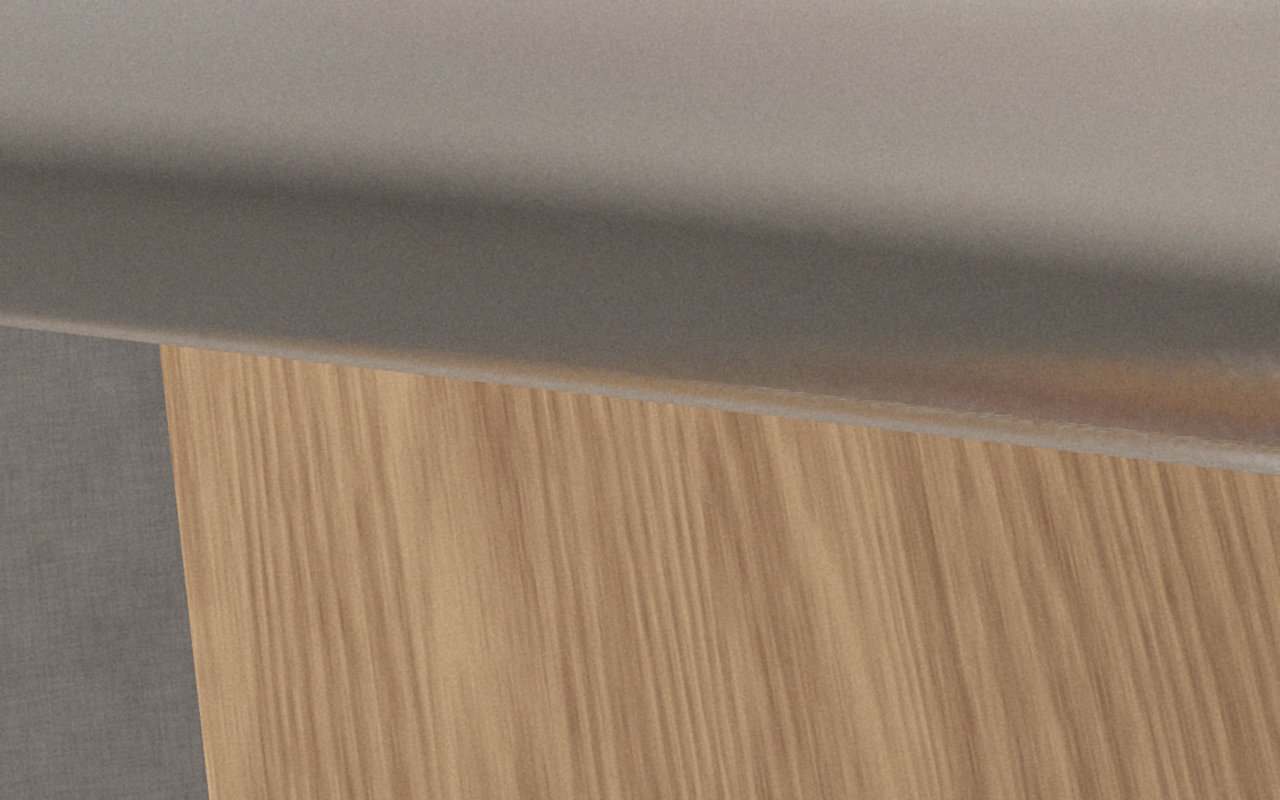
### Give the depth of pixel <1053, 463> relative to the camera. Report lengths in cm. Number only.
73.1

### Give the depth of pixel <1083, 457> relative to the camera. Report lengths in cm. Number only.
73.2

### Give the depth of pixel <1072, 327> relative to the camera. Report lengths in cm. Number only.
18.4

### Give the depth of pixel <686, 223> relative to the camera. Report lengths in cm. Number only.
18.6

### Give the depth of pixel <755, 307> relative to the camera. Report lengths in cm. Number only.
19.2

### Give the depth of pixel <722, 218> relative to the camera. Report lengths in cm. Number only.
18.5

